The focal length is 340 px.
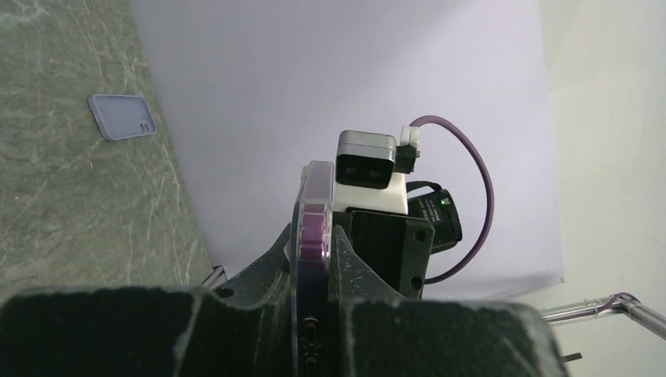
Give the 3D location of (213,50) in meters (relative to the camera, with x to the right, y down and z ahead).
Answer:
(-0.266, -0.313, 0.754)

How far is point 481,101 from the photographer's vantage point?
2.596 feet

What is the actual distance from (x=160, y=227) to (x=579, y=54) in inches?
39.86

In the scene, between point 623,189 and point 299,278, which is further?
point 623,189

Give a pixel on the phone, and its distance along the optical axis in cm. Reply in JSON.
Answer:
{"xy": [314, 196], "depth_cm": 10.7}

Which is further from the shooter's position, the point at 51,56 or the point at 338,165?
the point at 51,56

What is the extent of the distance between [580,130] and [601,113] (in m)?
0.066

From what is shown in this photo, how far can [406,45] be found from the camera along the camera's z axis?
29.62 inches

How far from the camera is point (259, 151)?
791 mm

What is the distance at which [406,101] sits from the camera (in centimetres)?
78.0

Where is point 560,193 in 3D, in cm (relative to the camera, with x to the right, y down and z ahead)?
(59.6, 0.8, 87.7)

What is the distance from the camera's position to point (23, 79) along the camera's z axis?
42.7 centimetres

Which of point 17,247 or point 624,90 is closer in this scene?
point 17,247

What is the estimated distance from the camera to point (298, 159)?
0.796m

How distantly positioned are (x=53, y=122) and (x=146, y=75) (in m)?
0.303

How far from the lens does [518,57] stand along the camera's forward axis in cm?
77.3

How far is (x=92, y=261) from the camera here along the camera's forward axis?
1.509 ft

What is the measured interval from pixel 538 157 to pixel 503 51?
271mm
